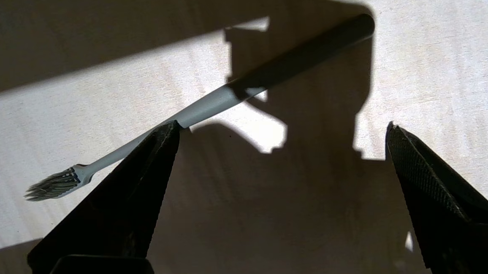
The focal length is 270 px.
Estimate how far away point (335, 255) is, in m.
0.15
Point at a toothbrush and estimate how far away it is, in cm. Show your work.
Location: (208, 106)
Opposite edges: (28, 200), (374, 20)
Size in the image = √((374 - 28)² + (200 - 20)²) = 390 px
Actual size ≈ 19.9 cm
Distance = focal length · actual size / size in the image = 270 · 19.9 / 390 = 13.8 cm
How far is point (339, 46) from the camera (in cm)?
11.6
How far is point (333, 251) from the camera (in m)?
0.14
